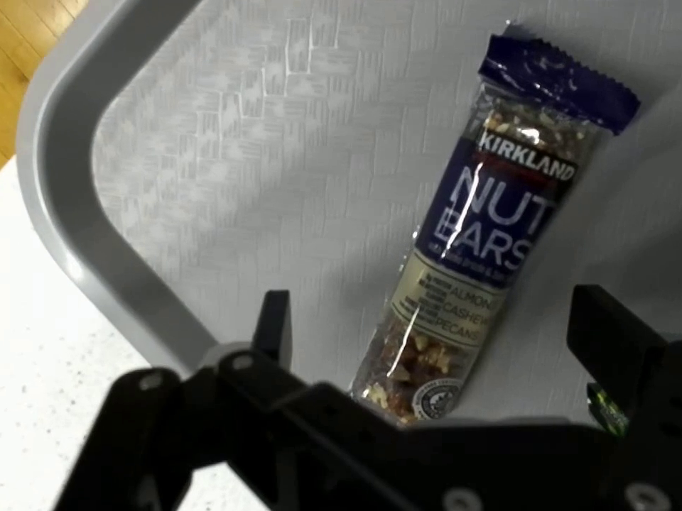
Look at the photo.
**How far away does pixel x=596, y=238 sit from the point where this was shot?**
0.177 metres

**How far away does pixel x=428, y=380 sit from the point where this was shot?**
0.183 metres

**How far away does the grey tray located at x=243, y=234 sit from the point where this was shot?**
0.198 metres

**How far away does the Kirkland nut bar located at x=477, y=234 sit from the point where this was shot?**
0.164 metres

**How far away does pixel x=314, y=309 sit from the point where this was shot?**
0.202 metres

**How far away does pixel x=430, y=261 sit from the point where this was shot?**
0.172 metres

